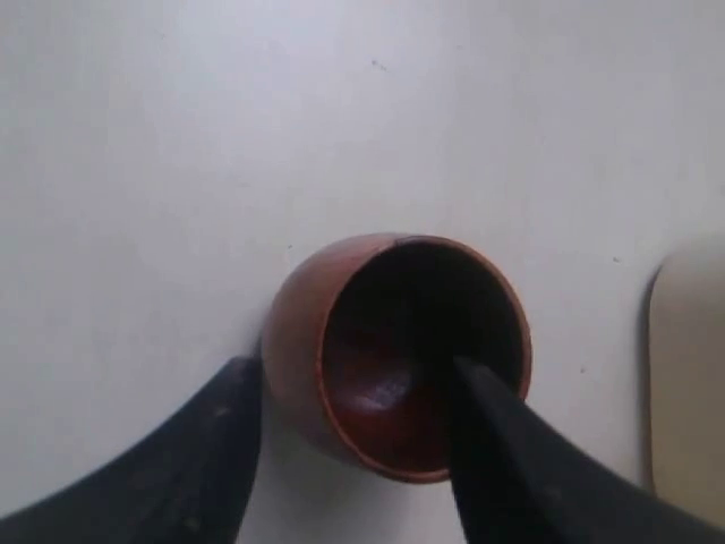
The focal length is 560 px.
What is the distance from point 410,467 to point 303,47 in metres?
0.17

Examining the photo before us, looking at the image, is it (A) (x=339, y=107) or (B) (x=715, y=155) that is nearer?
(A) (x=339, y=107)

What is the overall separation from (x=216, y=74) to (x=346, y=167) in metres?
0.06

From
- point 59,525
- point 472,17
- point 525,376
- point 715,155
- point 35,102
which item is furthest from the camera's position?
point 715,155

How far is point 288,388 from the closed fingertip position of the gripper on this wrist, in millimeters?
47

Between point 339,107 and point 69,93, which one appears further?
point 339,107

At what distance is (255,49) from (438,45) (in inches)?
3.30

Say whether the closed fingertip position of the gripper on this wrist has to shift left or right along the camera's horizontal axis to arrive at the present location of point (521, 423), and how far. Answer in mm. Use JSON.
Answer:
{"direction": "right", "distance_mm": 26}

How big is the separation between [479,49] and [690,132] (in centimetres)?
12.7

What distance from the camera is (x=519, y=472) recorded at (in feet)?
0.25

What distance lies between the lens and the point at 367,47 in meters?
0.24

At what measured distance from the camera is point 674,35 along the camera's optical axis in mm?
301

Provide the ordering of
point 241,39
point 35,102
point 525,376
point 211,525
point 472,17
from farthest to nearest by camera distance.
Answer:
point 472,17
point 241,39
point 35,102
point 525,376
point 211,525

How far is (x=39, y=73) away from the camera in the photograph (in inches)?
7.92

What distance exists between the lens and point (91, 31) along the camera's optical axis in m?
0.21

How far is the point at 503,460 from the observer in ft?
0.28

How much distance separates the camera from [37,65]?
20.2 centimetres

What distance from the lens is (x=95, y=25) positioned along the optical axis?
20.9cm

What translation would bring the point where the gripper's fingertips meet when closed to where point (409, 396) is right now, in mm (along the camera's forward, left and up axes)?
(87, -18, -23)

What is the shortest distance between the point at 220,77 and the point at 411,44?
87 millimetres

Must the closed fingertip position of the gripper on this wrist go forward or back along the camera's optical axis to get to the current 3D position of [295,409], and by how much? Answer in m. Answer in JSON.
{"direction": "forward", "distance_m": 0.042}

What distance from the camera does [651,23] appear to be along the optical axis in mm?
298

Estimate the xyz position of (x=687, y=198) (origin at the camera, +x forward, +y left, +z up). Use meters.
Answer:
(0.291, -0.168, 0.025)

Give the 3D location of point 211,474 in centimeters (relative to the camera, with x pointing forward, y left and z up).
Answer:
(8.2, 2.2, -3.3)

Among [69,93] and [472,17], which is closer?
[69,93]

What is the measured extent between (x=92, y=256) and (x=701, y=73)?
0.31 meters

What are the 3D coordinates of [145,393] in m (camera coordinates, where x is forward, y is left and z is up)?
(0.200, 0.076, -0.052)
